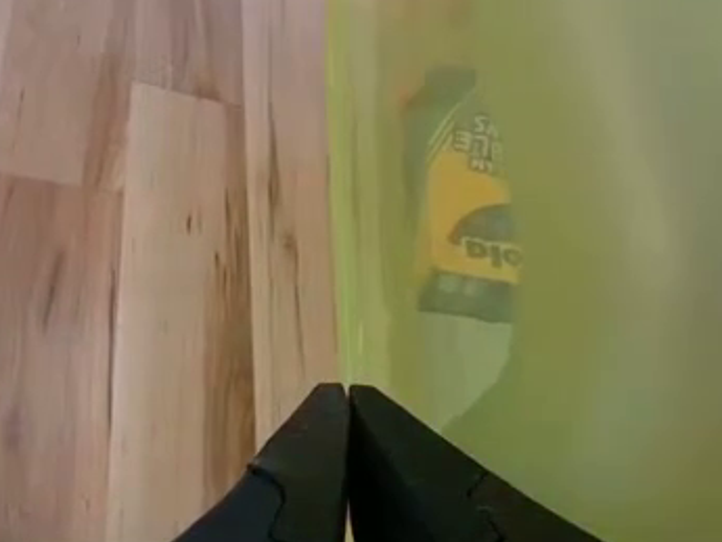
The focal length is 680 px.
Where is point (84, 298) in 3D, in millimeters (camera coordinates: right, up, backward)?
(-85, -8, -200)

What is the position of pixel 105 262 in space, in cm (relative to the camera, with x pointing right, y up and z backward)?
(-8.1, 0.3, -20.8)

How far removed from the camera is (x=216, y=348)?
0.698 ft

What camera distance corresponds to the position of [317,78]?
29.2 cm

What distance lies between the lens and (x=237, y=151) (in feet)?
0.833

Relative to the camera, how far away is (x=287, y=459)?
0.076 m

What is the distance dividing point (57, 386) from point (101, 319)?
0.025 metres

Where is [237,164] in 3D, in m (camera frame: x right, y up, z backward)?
(-0.046, 0.040, -0.251)

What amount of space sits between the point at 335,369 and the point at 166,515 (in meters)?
0.075

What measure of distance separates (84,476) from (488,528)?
0.483 feet

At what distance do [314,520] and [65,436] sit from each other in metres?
0.142

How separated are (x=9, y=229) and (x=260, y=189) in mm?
89

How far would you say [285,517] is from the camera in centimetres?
6.2

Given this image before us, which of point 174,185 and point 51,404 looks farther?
point 174,185

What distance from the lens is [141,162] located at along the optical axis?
0.761 ft

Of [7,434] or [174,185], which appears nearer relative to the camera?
[7,434]

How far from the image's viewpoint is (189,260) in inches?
8.77

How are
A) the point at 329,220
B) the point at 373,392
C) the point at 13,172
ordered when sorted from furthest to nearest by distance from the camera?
the point at 329,220, the point at 13,172, the point at 373,392

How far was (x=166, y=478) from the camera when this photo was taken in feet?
0.613

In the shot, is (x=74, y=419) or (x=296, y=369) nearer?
(x=74, y=419)

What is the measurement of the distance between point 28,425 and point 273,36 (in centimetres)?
19.1

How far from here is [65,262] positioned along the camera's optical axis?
202 millimetres

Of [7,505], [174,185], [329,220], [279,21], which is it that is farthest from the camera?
[279,21]
